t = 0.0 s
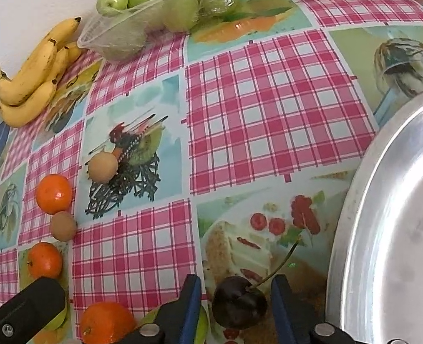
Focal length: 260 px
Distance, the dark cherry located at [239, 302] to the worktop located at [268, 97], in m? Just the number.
0.133
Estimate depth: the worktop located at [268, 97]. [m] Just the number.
0.171
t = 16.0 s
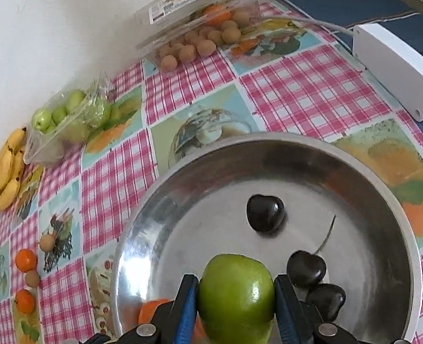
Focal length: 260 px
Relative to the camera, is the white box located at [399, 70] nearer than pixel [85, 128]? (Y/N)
Y
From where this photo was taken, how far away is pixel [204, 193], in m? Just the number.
0.228
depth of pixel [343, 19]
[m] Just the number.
0.288
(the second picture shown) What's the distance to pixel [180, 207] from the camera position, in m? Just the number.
0.227
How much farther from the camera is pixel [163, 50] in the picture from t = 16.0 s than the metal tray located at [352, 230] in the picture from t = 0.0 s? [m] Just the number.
0.231
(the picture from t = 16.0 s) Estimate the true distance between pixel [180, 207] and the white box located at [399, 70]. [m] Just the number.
0.244
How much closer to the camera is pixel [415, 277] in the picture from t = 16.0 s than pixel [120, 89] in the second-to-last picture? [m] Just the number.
0.140
